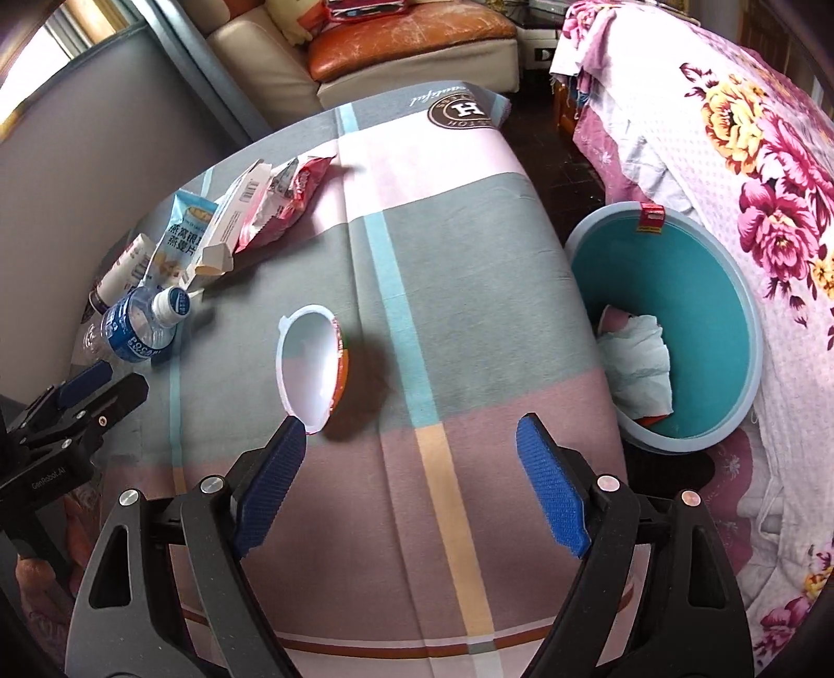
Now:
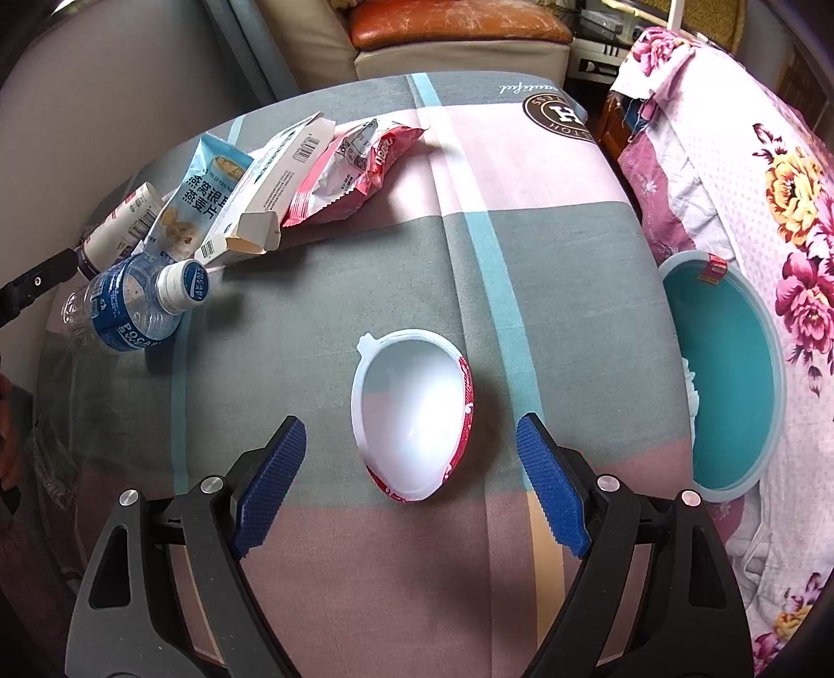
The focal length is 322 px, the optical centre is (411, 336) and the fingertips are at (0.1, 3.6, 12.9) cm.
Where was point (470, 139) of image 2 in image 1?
[377, 154]
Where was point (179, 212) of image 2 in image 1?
[167, 253]
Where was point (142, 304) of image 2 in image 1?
[143, 322]
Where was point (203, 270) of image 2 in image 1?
[184, 293]
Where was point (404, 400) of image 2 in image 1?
[314, 362]
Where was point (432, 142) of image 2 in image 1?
[345, 164]
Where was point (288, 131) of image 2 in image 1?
[238, 179]
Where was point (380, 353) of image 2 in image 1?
[291, 328]
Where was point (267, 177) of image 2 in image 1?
[222, 218]
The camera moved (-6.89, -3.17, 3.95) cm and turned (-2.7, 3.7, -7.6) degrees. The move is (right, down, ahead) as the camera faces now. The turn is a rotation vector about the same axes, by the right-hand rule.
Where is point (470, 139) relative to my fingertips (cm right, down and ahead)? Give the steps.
In image 1: (377, 154)
Lens distortion: too large to triangulate
Depth ≈ 20.6 cm
Right of the camera ≈ 4.5 cm
Down from the camera ≈ -14.8 cm
From the fingertips = (right, down, depth) − fingertips = (4.5, -14.8, 20.6) − (0.1, 3.6, 12.9) = (4.4, -18.4, 7.7) cm
Would closing now pinch that exact spot? no
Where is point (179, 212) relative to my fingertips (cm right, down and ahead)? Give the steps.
In image 1: (167, 253)
Lens distortion: too large to triangulate
Depth ≈ 18.5 cm
Right of the camera ≈ -17.8 cm
Down from the camera ≈ -9.6 cm
From the fingertips = (right, down, depth) − fingertips = (-17.8, -9.6, 18.5) − (0.1, 3.6, 12.9) = (-17.9, -13.2, 5.6) cm
Would closing now pinch that exact spot? no
